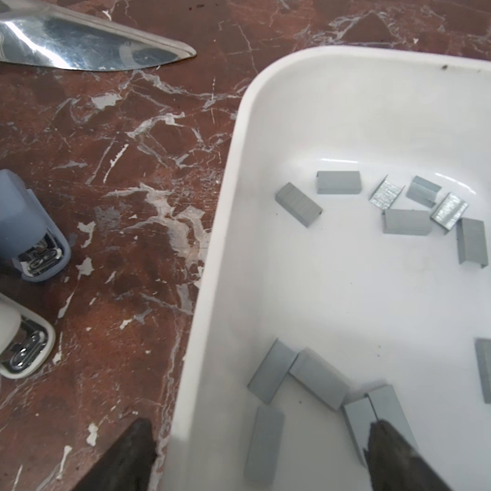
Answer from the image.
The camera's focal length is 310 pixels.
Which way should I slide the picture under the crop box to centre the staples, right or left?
Left.
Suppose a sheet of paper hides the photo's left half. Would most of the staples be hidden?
No.
